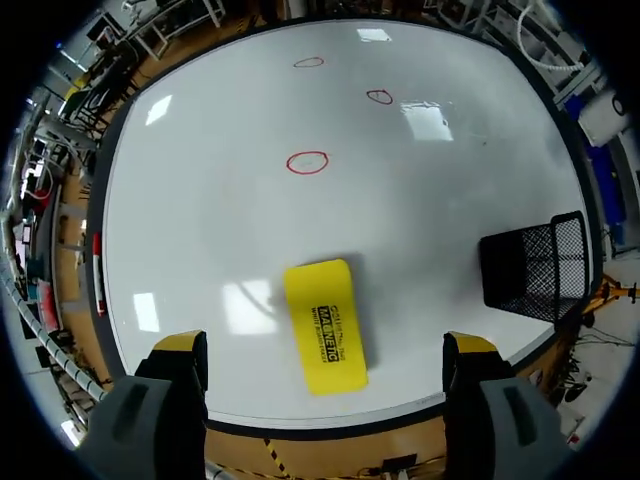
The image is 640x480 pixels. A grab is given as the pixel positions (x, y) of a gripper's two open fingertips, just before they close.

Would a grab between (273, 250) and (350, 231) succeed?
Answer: No

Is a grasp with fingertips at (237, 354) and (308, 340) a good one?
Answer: No

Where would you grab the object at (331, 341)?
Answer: [[287, 333], [370, 319]]

